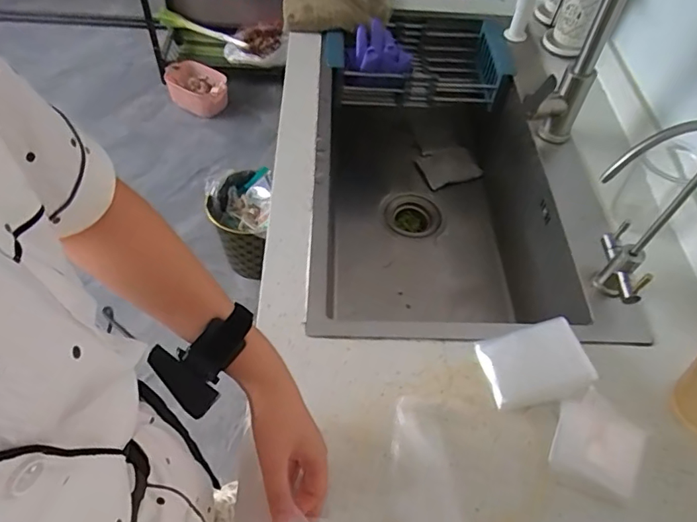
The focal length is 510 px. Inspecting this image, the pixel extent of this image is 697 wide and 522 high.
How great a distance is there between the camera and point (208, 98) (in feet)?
6.12

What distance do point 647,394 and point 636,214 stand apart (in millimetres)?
281

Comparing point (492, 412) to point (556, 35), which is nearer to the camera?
point (492, 412)

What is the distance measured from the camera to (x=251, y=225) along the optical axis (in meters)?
1.38

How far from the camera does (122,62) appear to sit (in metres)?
2.13

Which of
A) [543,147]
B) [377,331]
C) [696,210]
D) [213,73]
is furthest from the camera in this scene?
[213,73]

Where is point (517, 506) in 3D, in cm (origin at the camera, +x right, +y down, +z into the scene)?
(16.7, 24.3, 50.2)

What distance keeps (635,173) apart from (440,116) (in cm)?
45.2

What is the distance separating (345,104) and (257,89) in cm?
114.4

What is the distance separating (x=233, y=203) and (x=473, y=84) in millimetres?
739

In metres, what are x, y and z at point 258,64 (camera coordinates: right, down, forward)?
(-0.349, -0.762, 1.988)

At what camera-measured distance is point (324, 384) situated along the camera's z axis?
0.57m

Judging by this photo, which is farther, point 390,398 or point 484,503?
point 390,398

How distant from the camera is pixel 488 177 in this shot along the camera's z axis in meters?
1.06

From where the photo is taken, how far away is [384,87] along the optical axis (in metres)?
0.97

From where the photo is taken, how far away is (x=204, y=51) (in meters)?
2.16

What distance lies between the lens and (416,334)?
60.8 cm

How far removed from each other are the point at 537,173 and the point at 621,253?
41.5 cm

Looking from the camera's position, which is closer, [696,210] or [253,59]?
[696,210]

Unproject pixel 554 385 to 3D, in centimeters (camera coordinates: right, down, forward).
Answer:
(22.3, 13.5, 55.2)

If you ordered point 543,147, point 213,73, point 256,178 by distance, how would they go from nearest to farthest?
point 543,147
point 256,178
point 213,73

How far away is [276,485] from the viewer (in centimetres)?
42.2

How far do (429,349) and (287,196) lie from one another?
29.8 cm
